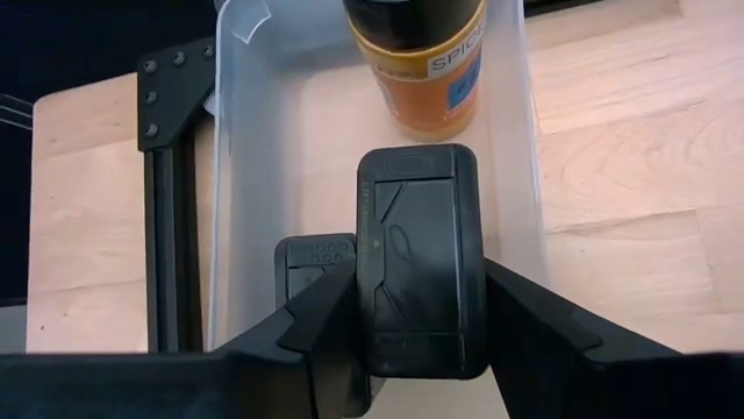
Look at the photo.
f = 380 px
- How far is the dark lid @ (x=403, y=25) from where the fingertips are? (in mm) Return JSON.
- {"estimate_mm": 73}
